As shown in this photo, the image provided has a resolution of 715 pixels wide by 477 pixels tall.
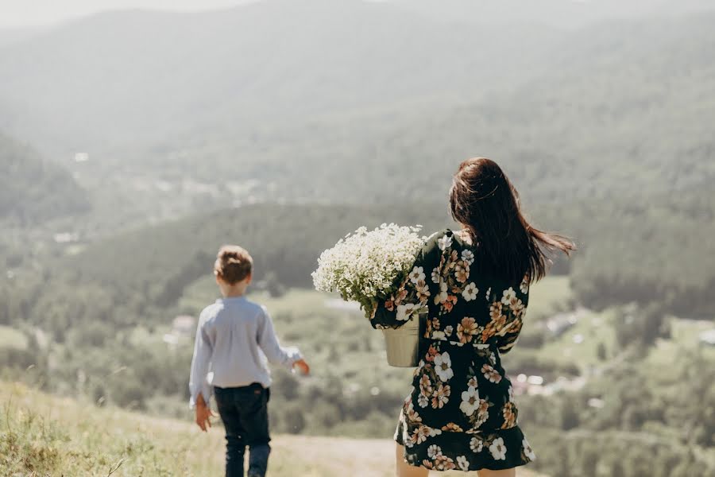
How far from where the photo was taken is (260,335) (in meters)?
5.64

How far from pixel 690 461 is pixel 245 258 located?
76956 millimetres

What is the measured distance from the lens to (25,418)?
5996mm

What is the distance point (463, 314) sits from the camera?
4.32m

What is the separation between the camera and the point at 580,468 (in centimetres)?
6819

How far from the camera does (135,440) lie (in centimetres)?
638

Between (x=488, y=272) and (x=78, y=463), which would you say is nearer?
(x=488, y=272)

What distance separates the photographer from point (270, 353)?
18.5 ft

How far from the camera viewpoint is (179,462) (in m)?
6.30

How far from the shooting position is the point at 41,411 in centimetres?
881

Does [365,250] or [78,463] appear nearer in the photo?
[365,250]

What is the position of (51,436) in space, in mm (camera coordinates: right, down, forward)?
(-2106, 1358, 5859)

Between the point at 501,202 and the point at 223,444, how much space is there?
6398 millimetres

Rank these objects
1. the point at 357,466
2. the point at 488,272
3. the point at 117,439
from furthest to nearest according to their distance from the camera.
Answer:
1. the point at 357,466
2. the point at 117,439
3. the point at 488,272

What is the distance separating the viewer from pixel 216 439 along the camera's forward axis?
9.92m

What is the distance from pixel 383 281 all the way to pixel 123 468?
2343mm

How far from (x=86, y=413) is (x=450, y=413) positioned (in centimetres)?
524

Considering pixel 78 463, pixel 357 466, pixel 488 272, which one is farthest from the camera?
pixel 357 466

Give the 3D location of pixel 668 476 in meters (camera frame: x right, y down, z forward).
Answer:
(25.65, 19.62, 70.25)

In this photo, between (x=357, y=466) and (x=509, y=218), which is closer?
(x=509, y=218)

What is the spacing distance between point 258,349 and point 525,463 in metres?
1.99

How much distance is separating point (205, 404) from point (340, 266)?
1644 mm

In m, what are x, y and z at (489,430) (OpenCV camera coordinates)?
(0.68, 0.99, 4.39)
